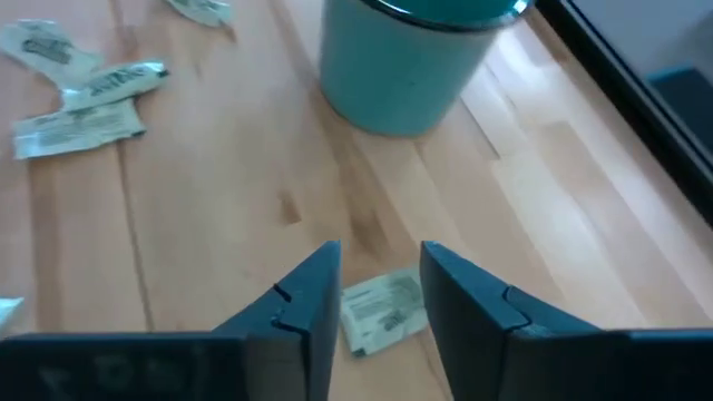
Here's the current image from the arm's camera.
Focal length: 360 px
<question>Going left to right through the image, is the teal cup the first of the packet at (65, 131) and the teal cup you would count?</question>
<answer>no</answer>
<question>Taking rightward in the camera view as positive, is the sideways position of the packet at (65, 131) minus that of the gripper positive or negative?</question>
<answer>negative</answer>
<question>If you slide a card upward over the picture from the bottom, which of the packet at (65, 131) or the teal cup disappears later?</question>
<answer>the teal cup</answer>
<question>If your eyes travel down the frame, which of the teal cup or the packet at (65, 131) is the final one they meet?</question>
<answer>the packet</answer>
